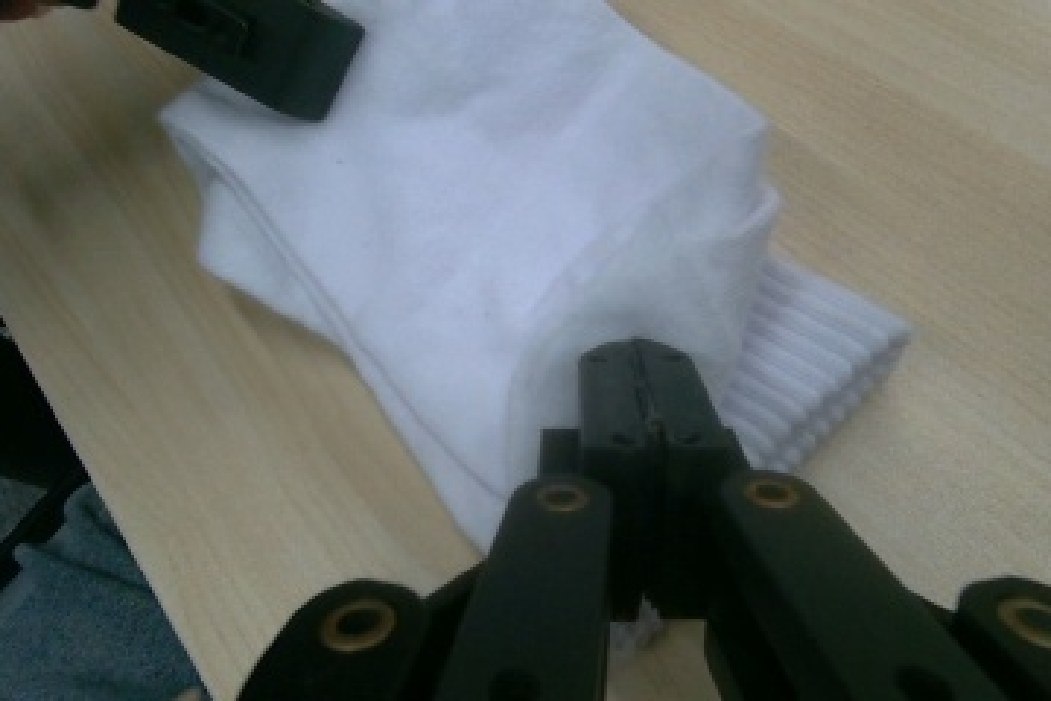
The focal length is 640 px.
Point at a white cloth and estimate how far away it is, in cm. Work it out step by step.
Pixel: (515, 214)
Endpoints: (374, 391), (698, 74)
Apparent size = √((698 - 374)² + (391 - 74)²) = 453 px
True size ≈ 8.4 cm
Depth = focal length × true size / apparent size = 640 × 8.4 / 453 = 11.9 cm
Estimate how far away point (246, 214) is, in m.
0.14
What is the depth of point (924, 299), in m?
0.12
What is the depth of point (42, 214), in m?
0.18
